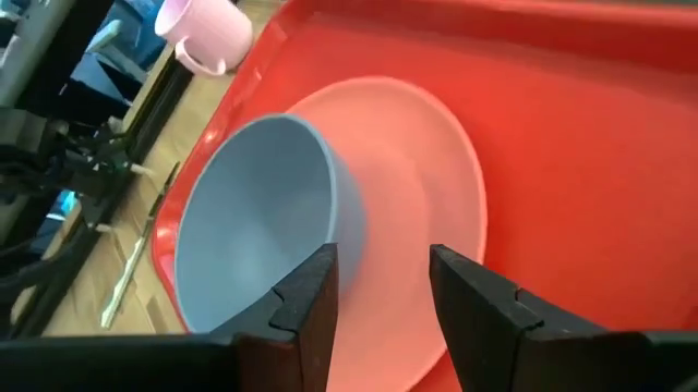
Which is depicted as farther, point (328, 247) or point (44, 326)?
point (44, 326)

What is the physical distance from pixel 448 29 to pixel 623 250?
195mm

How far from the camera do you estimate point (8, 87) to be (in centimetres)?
61.1

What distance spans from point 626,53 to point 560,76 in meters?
0.03

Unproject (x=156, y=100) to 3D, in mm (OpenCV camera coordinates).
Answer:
(-321, -158, 568)

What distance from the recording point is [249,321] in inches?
2.43

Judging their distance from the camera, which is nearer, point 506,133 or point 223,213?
point 506,133

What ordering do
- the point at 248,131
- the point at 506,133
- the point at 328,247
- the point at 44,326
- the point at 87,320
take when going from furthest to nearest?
the point at 44,326 > the point at 87,320 > the point at 248,131 > the point at 506,133 > the point at 328,247

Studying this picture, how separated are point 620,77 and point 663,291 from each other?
11.6 cm

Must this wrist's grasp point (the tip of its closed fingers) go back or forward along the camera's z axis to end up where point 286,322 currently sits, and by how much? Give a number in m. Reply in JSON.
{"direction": "back", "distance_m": 0.048}

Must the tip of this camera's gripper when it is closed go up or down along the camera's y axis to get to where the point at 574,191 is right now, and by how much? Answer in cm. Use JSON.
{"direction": "up", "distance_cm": 2.2}

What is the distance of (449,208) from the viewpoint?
0.22 m

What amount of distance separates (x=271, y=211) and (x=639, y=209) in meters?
0.23

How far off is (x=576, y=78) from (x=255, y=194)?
231mm

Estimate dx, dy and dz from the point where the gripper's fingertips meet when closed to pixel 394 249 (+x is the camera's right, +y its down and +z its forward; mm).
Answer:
(16, 16, 129)

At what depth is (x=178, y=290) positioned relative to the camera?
23.1cm

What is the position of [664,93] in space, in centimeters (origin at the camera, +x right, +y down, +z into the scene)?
(16.1, -5.5, 18.3)

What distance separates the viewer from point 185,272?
0.24 meters

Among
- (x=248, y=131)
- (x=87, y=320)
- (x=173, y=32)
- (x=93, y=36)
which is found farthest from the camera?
(x=93, y=36)

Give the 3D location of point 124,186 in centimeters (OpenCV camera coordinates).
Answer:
(-35.6, -1.8, 54.3)

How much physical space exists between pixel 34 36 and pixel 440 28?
763mm

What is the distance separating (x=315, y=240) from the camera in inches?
10.40

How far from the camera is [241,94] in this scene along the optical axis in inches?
16.36

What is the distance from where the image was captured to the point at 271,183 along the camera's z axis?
274mm

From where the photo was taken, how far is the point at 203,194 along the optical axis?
266 mm

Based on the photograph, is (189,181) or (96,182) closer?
(189,181)

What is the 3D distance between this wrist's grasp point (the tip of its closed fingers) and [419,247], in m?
0.12
